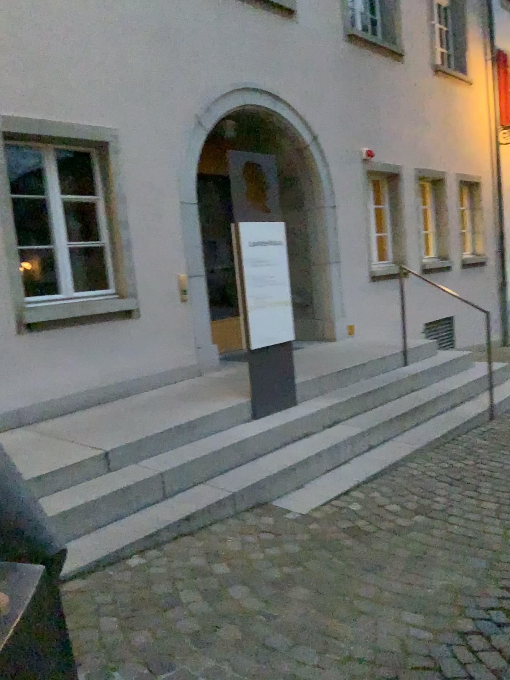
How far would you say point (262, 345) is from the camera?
170 inches

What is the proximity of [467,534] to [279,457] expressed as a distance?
131 centimetres

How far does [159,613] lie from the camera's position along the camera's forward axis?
234 cm

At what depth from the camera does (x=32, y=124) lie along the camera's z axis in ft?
14.2

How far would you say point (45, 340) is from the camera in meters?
4.42

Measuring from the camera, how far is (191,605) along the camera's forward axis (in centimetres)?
240

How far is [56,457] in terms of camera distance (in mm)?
3395

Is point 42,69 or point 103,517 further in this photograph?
point 42,69

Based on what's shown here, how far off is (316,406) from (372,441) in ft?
1.69

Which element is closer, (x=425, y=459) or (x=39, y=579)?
(x=39, y=579)

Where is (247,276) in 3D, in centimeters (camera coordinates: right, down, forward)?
(-5, -42, 423)

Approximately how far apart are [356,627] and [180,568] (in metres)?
0.88

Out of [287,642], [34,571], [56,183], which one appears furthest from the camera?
[56,183]

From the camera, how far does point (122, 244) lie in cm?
491

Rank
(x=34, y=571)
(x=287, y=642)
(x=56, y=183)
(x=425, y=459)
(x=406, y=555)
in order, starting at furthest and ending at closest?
(x=56, y=183) > (x=425, y=459) > (x=406, y=555) > (x=287, y=642) > (x=34, y=571)

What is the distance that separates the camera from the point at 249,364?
14.2 ft

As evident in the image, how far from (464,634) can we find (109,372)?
3451mm

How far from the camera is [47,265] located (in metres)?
4.58

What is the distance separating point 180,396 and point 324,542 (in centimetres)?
198

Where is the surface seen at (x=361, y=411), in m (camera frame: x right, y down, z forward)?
(0.92, 0.68, 4.87)

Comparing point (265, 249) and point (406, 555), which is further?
point (265, 249)

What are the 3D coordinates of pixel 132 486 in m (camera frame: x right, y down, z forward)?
(-0.70, 0.89, 3.30)

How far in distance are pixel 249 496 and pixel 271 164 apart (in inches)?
99.4
